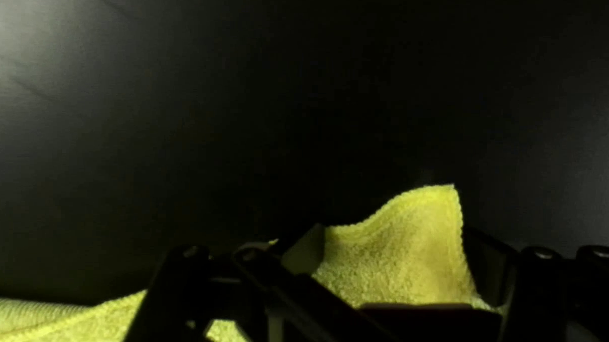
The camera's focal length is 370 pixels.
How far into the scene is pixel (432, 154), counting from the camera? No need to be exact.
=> 15cm.
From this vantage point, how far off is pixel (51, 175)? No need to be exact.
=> Maybe 15cm.
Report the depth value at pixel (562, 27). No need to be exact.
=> Approximately 14cm.
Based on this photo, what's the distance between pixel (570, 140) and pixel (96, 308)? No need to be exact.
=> I get 22cm.
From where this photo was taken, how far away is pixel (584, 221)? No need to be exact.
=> It's about 16cm away.
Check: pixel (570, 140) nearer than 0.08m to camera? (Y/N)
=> N.
